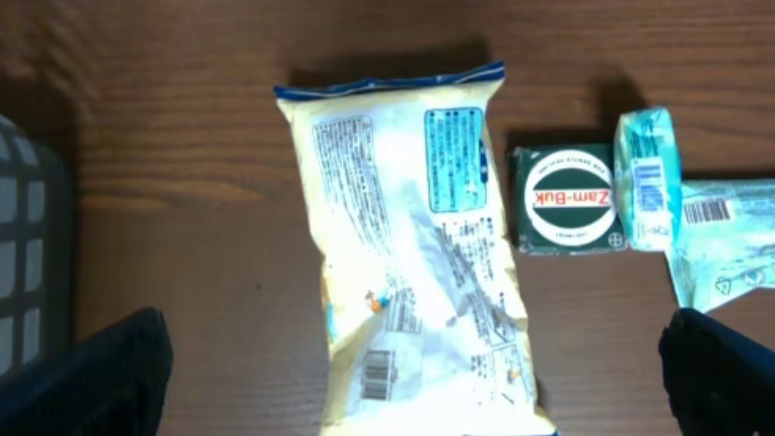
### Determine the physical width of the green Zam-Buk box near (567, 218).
6 cm

